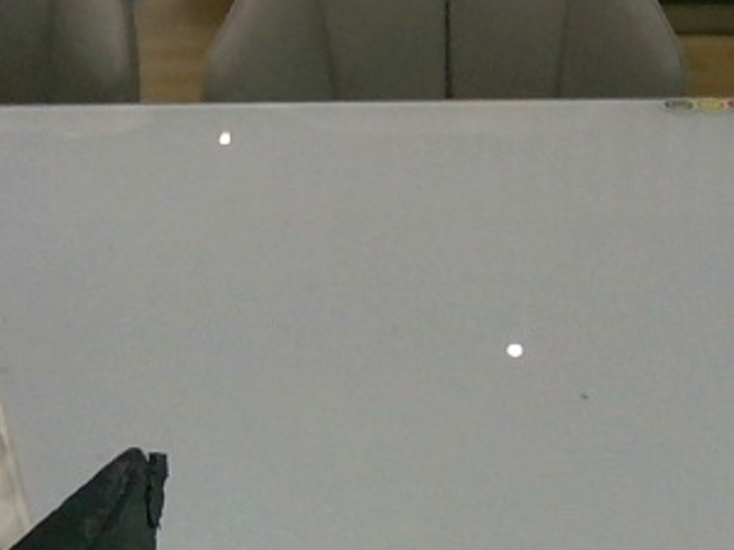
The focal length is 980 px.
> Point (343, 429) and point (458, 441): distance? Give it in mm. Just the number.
60
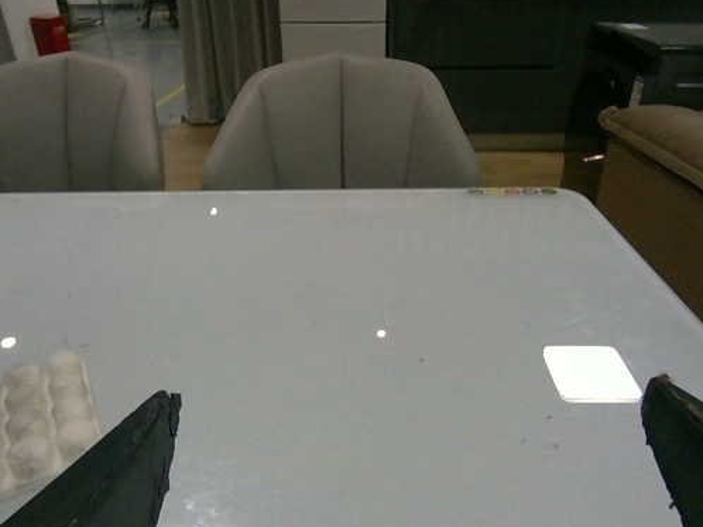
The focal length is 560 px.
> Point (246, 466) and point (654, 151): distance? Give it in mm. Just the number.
1409
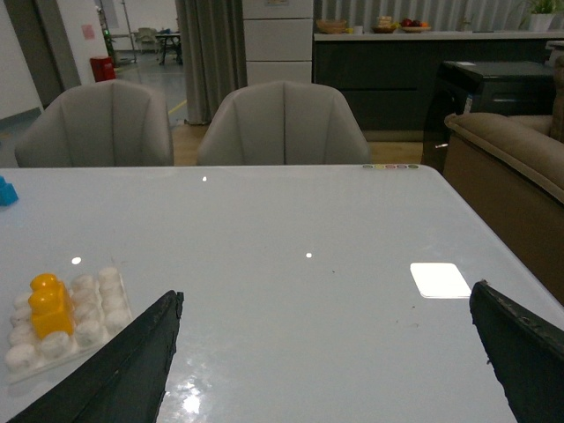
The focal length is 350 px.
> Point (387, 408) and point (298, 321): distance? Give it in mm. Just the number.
141
